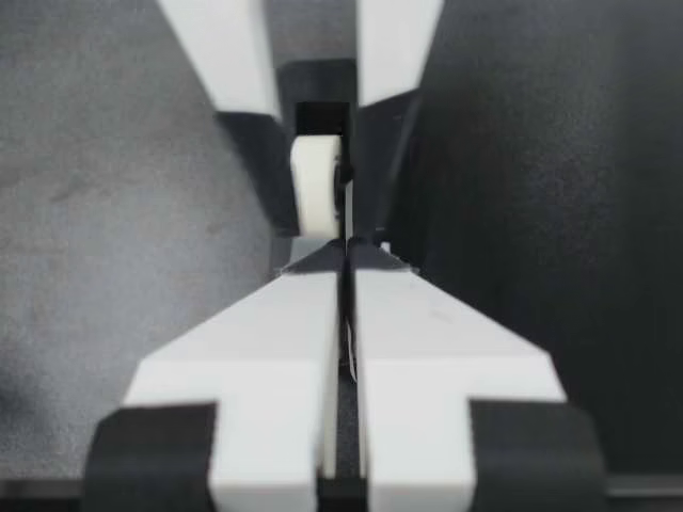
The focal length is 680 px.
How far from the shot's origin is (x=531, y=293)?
14.22 inches

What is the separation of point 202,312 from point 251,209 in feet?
0.218

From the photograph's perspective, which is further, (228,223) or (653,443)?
(228,223)

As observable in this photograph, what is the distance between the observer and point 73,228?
42.1cm

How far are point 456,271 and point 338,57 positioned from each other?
15.1 cm

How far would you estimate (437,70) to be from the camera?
0.402m

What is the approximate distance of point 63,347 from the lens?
40.2cm

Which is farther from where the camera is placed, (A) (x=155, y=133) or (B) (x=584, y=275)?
(A) (x=155, y=133)

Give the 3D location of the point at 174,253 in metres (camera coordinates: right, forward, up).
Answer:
(-0.097, 0.404, 0.007)

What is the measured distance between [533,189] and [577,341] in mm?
87

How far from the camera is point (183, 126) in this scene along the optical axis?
423 mm

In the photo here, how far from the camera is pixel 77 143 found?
1.424 ft

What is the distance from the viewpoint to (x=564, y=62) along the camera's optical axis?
389mm

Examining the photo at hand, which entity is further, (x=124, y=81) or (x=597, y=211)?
(x=124, y=81)

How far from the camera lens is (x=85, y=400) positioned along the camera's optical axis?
0.391m

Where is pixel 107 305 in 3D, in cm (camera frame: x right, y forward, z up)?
(-13.7, 40.4, -2.4)

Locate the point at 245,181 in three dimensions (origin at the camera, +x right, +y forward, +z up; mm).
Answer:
(-55, 407, 50)

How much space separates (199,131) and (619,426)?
29.1 centimetres

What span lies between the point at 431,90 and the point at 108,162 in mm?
205

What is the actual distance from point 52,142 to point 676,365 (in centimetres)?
38.9

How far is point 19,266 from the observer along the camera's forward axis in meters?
0.421
